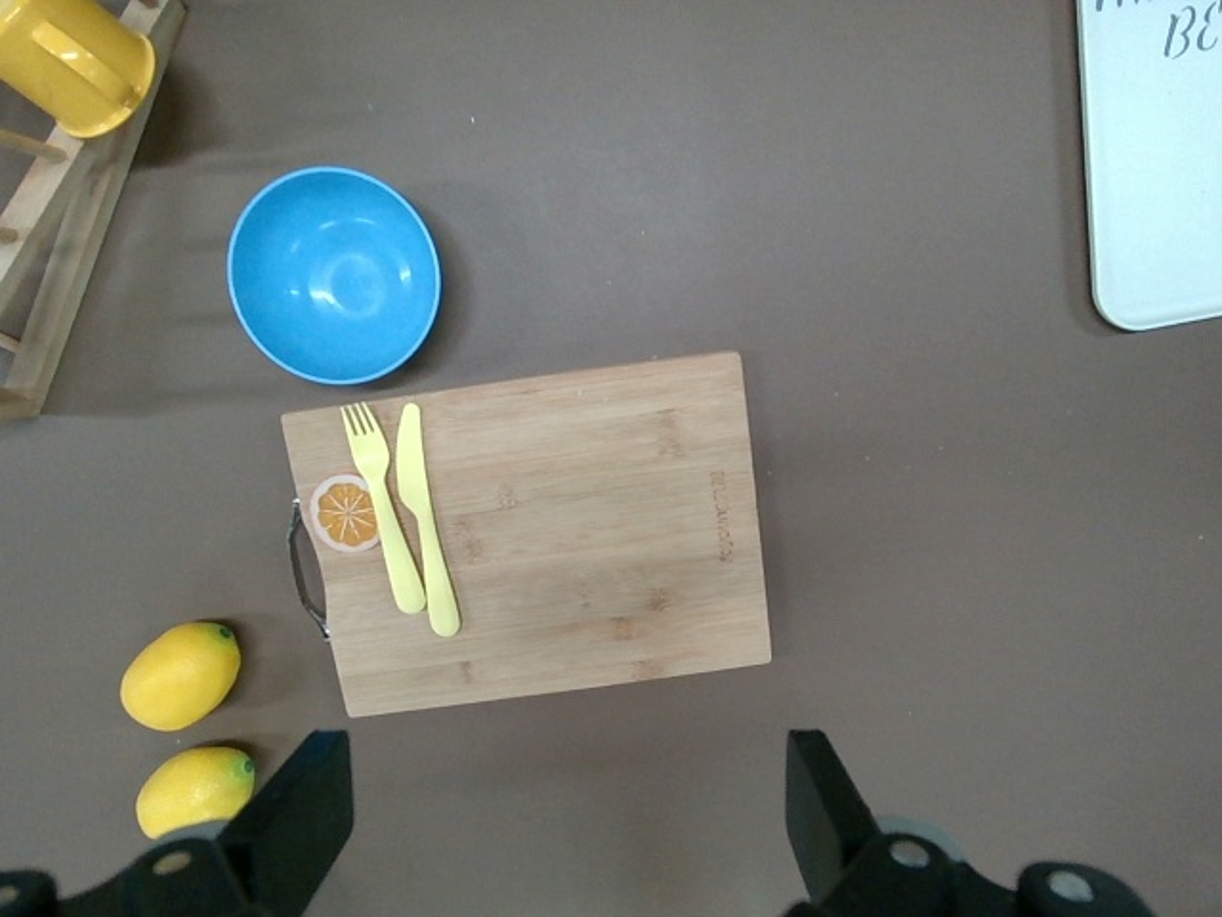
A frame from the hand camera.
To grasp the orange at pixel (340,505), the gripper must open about 5 cm.
